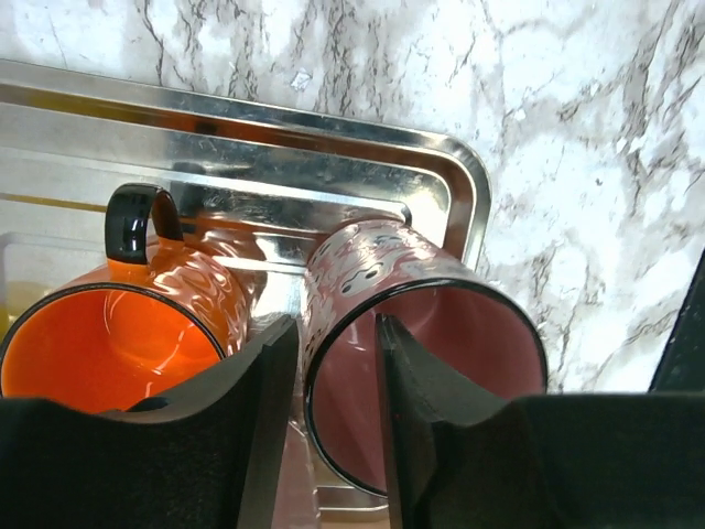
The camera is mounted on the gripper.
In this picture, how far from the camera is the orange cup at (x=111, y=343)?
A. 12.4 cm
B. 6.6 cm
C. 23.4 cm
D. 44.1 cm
C.
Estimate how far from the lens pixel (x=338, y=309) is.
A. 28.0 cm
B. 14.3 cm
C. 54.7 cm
B.
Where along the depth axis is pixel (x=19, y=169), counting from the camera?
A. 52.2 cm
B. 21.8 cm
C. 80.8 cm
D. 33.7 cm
B.
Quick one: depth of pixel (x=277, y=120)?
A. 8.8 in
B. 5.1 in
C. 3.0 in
A.
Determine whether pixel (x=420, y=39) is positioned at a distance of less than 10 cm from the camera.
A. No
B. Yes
A.
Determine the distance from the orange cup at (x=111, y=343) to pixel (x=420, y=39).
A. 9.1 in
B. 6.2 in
A.
